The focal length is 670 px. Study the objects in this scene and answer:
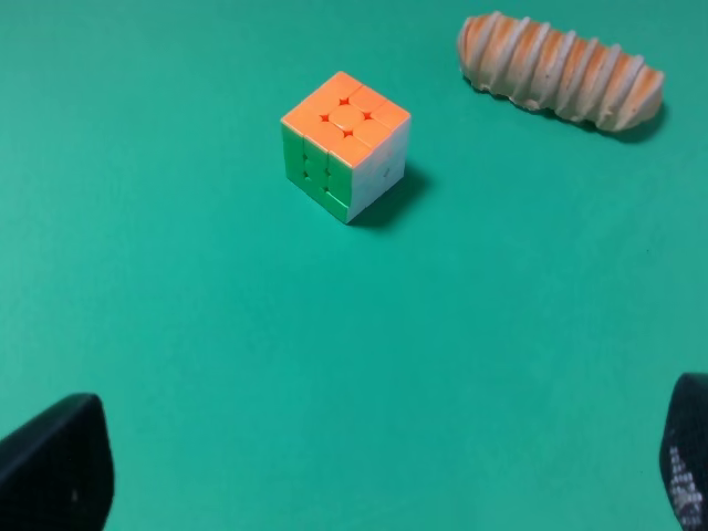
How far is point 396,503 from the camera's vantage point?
0.337 m

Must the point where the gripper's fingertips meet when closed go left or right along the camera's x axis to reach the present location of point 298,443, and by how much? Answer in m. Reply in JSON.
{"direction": "left", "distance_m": 0.036}

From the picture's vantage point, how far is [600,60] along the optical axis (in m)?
0.462

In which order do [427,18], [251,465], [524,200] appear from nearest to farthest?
[251,465], [524,200], [427,18]

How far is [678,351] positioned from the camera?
0.391 m

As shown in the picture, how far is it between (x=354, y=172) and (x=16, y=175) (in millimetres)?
226

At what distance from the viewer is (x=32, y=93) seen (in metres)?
0.477

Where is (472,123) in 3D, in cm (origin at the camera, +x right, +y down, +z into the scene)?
(8.0, -10.4, 47.9)

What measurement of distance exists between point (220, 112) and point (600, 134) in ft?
0.881

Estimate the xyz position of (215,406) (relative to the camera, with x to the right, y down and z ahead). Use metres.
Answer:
(-0.078, 0.073, 0.360)

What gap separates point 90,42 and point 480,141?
0.299 m

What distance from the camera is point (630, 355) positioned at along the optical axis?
387mm

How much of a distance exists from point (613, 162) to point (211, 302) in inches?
11.26

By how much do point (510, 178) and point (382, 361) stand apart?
16.2 centimetres

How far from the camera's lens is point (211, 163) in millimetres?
450

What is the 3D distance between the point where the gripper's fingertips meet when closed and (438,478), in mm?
237

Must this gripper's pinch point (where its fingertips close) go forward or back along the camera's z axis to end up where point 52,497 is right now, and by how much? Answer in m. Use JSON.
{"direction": "back", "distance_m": 0.035}

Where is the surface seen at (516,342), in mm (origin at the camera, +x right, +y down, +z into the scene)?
(90, 42, 388)

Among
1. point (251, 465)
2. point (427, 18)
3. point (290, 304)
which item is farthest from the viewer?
point (427, 18)

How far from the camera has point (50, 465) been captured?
0.092m

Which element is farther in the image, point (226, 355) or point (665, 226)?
point (665, 226)

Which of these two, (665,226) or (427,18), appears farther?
(427,18)

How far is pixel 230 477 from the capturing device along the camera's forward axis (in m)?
0.341

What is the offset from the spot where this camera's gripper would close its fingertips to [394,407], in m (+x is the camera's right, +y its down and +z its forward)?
(0.015, 0.045, 0.240)

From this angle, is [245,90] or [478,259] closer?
[478,259]

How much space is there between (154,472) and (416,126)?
39.7 centimetres

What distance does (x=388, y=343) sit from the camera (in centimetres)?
38.4
